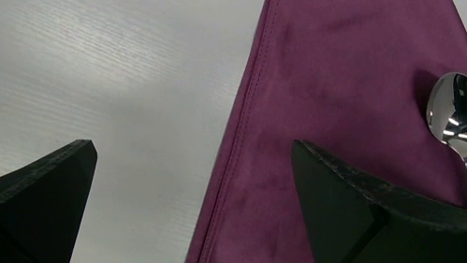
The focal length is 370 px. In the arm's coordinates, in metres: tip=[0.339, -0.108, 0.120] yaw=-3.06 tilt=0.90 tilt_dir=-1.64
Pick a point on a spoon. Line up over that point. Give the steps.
Spoon: pixel (456, 104)
Going straight down, the gripper lands at: (170, 130)
Offset right in the picture ≈ 0.212 m
Offset up in the picture ≈ 0.016 m
Picture right, in the arm's axes = (cos(yaw), sin(yaw)) = (cos(-3.06), sin(-3.06)) = (-0.997, -0.082)
Picture up, in the arm's axes = (-sin(yaw), cos(yaw)) = (0.082, -0.997)
Move = offset right × picture right + offset up × picture up = 0.212 × (-0.997, -0.082) + 0.016 × (0.082, -0.997) = (-0.210, -0.033) m
Goal = tip + move = (0.339, -0.108) + (-0.210, -0.033) = (0.129, -0.141) m
Distance to move = √((-0.210)² + (-0.033)²) = 0.213 m
Lined up already (within 0.02 m)? 0.213 ≥ 0.02, so no
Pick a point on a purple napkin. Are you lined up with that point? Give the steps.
Purple napkin: pixel (359, 31)
Going straight down, the gripper lands at: (170, 130)
Offset right in the picture ≈ 0.142 m
Offset up in the picture ≈ 0.072 m
Picture right, in the arm's axes = (cos(yaw), sin(yaw)) = (cos(-3.06), sin(-3.06)) = (-0.997, -0.082)
Picture up, in the arm's axes = (-sin(yaw), cos(yaw)) = (0.082, -0.997)
Move = offset right × picture right + offset up × picture up = 0.142 × (-0.997, -0.082) + 0.072 × (0.082, -0.997) = (-0.136, -0.083) m
Goal = tip + move = (0.339, -0.108) + (-0.136, -0.083) = (0.203, -0.191) m
Distance to move = √((-0.136)² + (-0.083)²) = 0.159 m
Lined up (within 0.02 m)? 0.159 ≥ 0.02, so no
